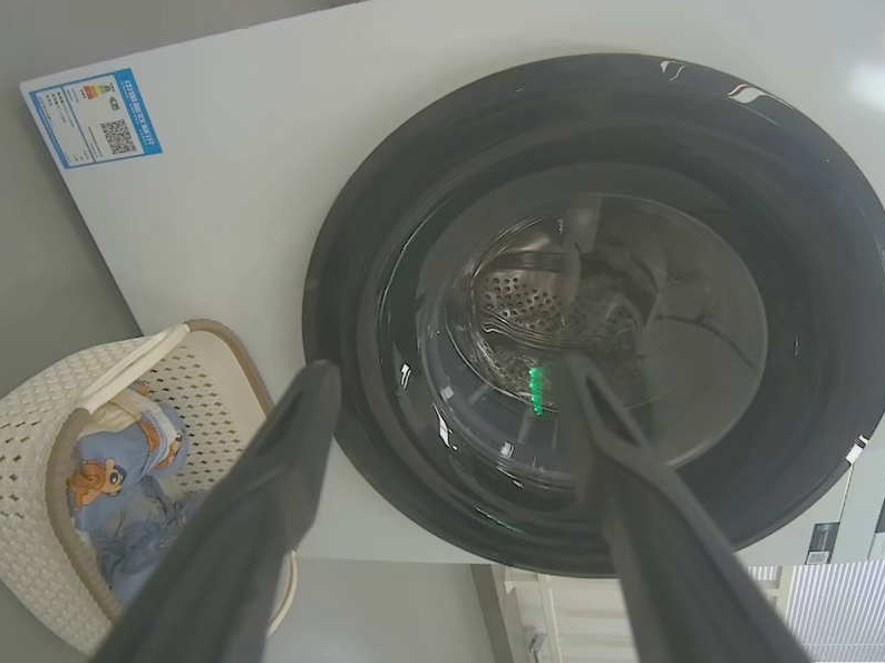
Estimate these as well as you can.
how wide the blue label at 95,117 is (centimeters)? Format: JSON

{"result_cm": 6.7}

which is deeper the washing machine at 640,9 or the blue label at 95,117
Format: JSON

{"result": "blue label"}

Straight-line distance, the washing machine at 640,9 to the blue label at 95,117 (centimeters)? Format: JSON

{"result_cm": 42.6}

